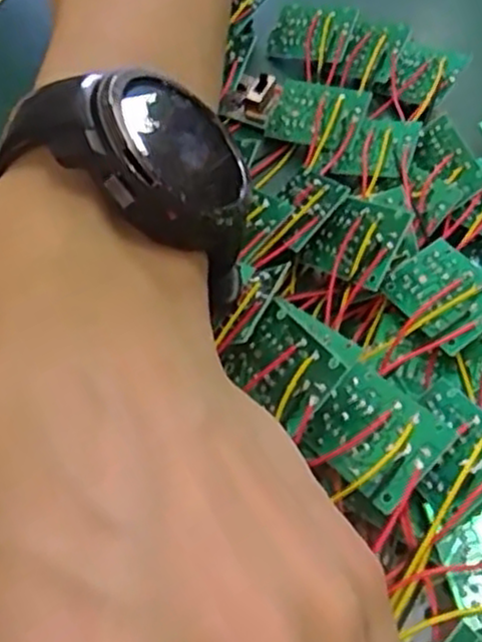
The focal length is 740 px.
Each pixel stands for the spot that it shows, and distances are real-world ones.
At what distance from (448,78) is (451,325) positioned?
12.2 centimetres

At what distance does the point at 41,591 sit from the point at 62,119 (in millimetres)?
105

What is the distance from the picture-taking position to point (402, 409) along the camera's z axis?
0.18 m

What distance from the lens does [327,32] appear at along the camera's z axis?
298 mm

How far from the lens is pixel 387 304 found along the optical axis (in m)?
0.23

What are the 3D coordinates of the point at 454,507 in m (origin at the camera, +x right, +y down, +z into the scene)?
(0.050, 0.043, 0.173)

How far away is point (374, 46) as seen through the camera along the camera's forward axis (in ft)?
0.96

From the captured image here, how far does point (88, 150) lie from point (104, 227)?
17mm

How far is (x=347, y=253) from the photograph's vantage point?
0.22m

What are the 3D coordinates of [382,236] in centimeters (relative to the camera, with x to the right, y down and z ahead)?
(4.2, -2.5, 21.6)

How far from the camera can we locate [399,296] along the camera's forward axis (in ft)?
0.71

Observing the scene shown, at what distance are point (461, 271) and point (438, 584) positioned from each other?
8.9 centimetres

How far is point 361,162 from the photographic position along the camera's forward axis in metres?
0.26

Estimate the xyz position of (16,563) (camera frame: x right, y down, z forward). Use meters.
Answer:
(-0.034, 0.037, 0.116)

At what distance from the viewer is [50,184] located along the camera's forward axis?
167 millimetres

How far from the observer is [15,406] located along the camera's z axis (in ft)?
0.46
